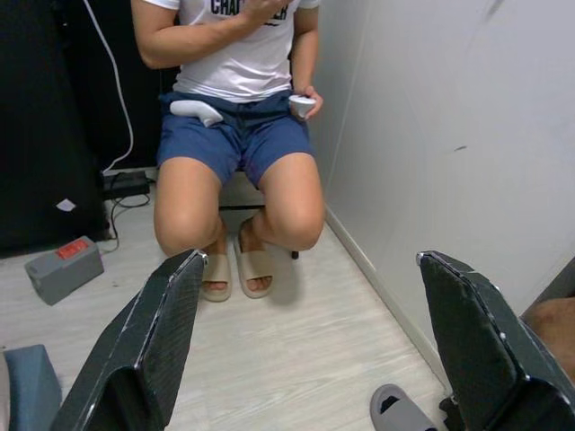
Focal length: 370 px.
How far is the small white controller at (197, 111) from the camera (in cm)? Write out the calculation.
Physical size ≈ 12.2 cm
Endpoints: (173, 102), (221, 120)
Size in pixels = √((221 − 173)² + (120 − 102)²) = 51 px
Depth = focal length × physical size ÷ size in pixels = 370 × 12.2 ÷ 51 = 88.5 cm
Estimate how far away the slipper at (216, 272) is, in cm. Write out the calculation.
Physical size ≈ 14.1 cm
Endpoints: (216, 254), (216, 301)
Size in pixels = 301 − 254 = 47 px
Depth = focal length × physical size ÷ size in pixels = 370 × 14.1 ÷ 47 = 111.0 cm
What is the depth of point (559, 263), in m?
0.67
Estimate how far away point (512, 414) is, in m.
0.07
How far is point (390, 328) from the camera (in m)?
1.10
